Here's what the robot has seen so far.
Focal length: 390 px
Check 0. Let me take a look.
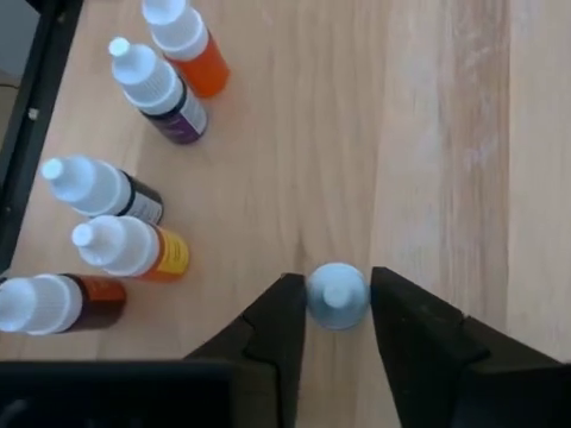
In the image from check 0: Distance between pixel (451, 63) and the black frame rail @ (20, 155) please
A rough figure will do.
Best guess: 181 mm.

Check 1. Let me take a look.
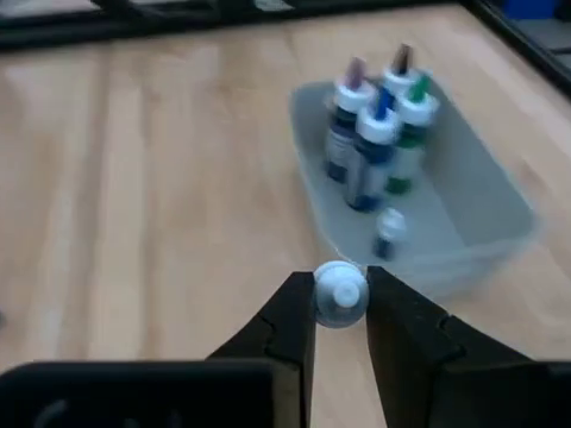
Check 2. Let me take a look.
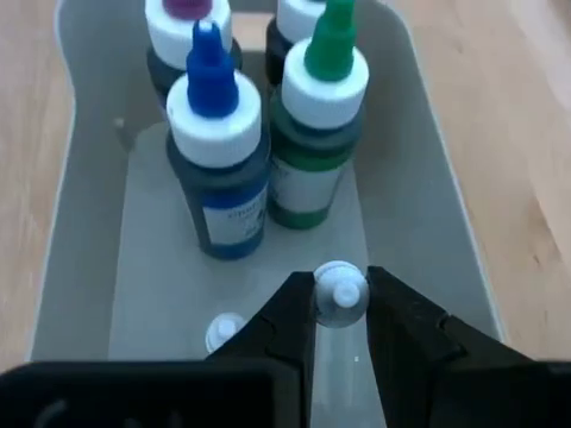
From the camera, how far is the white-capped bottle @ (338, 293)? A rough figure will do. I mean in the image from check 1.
Roughly 97 mm.

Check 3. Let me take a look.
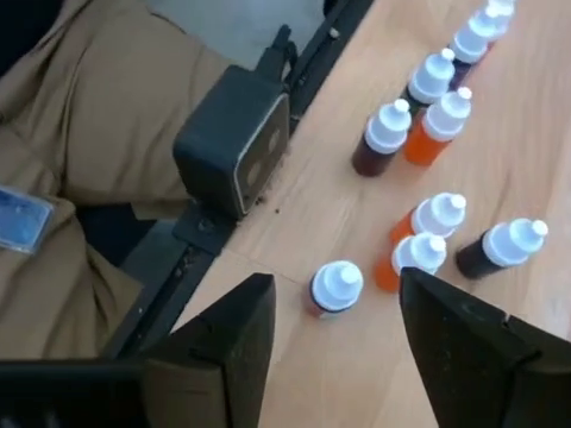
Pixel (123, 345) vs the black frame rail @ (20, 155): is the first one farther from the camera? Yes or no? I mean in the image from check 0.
no

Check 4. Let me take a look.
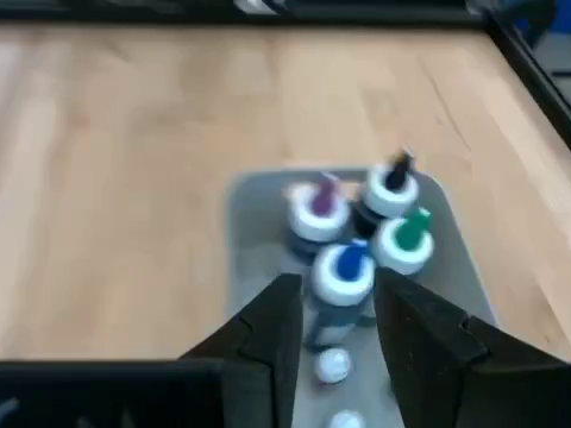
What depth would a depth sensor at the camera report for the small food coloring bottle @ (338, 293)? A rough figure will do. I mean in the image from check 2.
That's 89 mm.

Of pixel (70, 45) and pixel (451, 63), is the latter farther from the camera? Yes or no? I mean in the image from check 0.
no

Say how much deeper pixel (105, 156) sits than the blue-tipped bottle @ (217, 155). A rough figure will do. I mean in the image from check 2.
By about 67 mm.

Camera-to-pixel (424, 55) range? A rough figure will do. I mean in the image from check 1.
I'd estimate 514 mm.

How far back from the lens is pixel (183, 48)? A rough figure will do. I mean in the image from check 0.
That's 128 mm.

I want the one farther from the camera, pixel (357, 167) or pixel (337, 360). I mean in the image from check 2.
I think pixel (357, 167).

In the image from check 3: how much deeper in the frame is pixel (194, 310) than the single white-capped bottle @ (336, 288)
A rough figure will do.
33 mm farther.

